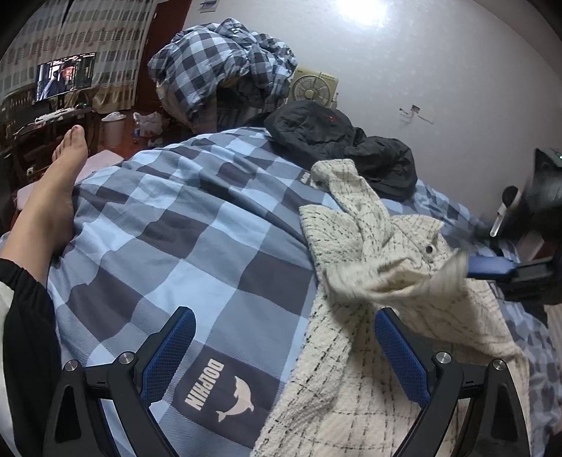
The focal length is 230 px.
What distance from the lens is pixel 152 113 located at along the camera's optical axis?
1699mm

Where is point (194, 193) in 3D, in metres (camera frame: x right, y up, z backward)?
(-0.138, 0.058, -0.342)

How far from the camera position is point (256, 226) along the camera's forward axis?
1.062ft

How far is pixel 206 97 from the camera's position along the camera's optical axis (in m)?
1.152

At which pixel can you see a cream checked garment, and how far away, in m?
(358, 369), 0.185 m

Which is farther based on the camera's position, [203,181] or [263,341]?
[203,181]

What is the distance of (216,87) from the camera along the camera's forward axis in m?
1.148

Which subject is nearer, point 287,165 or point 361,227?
point 361,227

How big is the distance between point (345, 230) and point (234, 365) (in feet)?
0.887

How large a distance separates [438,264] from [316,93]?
5.608 feet

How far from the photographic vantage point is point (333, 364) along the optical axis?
16.8 centimetres

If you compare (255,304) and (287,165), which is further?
(287,165)

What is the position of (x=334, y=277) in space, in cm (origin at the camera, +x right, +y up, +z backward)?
(6.1, -5.5, -24.8)

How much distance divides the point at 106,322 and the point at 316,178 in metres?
0.510

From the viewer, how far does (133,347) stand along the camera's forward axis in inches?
5.89

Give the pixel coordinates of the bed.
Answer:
[194, 231]

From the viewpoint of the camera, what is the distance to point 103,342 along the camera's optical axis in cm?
13.8

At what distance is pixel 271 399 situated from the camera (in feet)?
0.505

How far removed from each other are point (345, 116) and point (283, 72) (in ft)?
2.570
